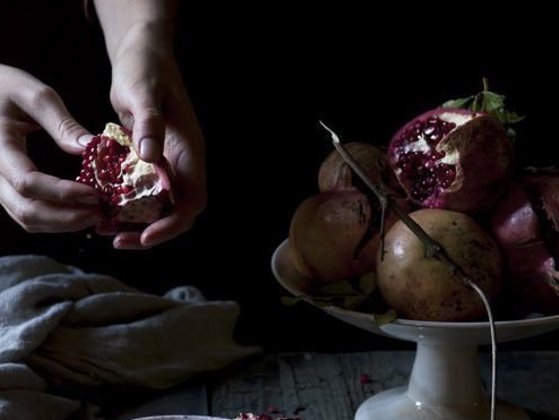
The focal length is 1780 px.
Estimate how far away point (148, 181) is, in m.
1.331
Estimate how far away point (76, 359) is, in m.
1.483
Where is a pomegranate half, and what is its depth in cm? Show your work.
Location: (453, 160)
Opposite edges: (387, 151), (513, 168)
Apparent size = sqrt((513 - 387)**2 + (168 - 151)**2) = 127 px
Real size ~ 9.6 cm
Distance from the camera = focal length * real size / apparent size = 1780 * 9.6 / 127 = 134.6 cm
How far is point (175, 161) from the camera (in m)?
1.378
